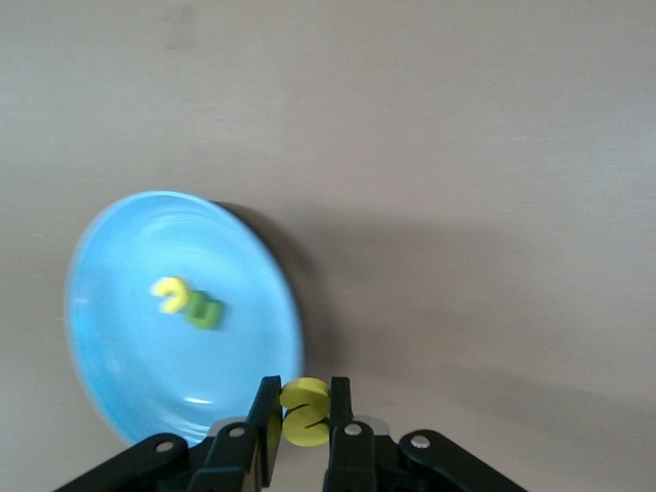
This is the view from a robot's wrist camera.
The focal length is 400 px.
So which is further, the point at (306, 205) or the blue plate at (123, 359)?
blue plate at (123, 359)
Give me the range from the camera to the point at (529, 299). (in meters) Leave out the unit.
0.211
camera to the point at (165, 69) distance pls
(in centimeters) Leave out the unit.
27.8
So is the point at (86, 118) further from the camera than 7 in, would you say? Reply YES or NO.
YES
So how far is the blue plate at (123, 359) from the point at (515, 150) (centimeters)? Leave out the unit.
31.4
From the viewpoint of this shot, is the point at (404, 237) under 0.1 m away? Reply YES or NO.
NO
